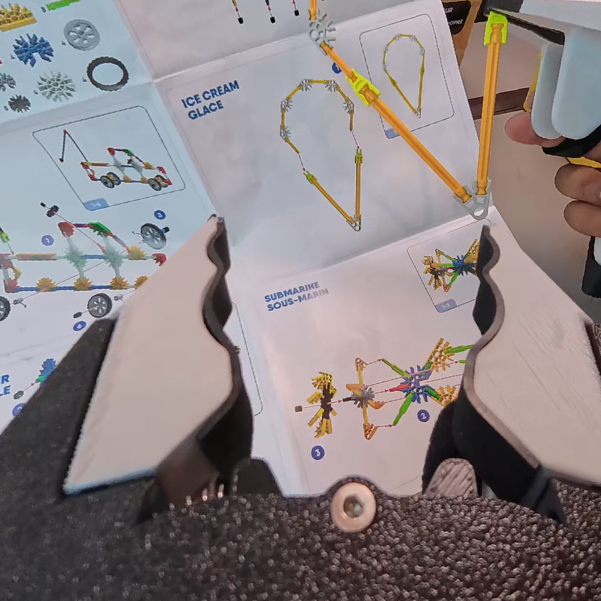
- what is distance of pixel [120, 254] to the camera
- approx. 0.277m
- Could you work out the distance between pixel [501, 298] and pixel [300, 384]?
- approx. 0.159m
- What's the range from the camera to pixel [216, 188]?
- approx. 0.255m
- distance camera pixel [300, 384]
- approx. 0.234m
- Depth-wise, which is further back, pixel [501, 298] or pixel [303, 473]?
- pixel [303, 473]
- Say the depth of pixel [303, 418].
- approx. 0.225m
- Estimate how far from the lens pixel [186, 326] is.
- approx. 0.093m
